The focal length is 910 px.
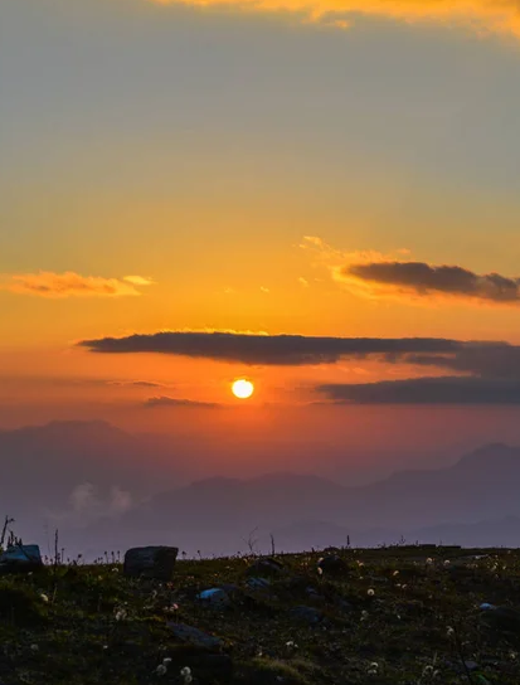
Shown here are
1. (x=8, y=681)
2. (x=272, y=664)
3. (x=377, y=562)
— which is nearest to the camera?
(x=8, y=681)

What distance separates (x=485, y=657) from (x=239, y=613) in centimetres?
685

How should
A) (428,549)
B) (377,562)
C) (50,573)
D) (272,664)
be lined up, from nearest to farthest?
(272,664) → (50,573) → (377,562) → (428,549)

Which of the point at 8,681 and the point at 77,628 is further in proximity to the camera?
the point at 77,628

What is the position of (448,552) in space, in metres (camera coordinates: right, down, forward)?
(9.86, 10.95, 47.40)

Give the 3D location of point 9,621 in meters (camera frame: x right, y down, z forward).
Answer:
(-5.69, 6.34, 20.71)

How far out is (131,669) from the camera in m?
19.4

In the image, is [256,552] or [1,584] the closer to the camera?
[1,584]

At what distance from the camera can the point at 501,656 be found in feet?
82.9

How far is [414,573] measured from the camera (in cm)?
3493

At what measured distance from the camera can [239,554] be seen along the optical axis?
39771mm

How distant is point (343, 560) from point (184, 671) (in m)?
15.8

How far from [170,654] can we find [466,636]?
10.6 m

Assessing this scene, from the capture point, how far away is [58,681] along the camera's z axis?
716 inches

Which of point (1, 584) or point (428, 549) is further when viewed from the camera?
point (428, 549)

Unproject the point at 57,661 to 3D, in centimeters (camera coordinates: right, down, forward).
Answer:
(-425, 669, 1908)

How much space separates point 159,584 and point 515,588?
14287 mm

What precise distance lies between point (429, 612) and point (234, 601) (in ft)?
22.1

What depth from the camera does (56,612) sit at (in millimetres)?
22015

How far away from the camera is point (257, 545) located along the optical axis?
40.5 metres

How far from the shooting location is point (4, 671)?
17985 mm

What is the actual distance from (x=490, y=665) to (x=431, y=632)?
2.61 m

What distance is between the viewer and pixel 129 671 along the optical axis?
1927cm
